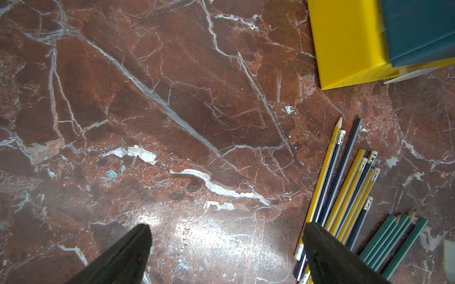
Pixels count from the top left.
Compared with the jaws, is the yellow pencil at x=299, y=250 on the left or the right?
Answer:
right
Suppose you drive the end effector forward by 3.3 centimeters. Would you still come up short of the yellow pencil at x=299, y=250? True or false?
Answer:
true
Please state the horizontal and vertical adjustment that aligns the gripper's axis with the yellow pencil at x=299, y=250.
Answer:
right: 9.3 centimeters, then down: 12.0 centimeters
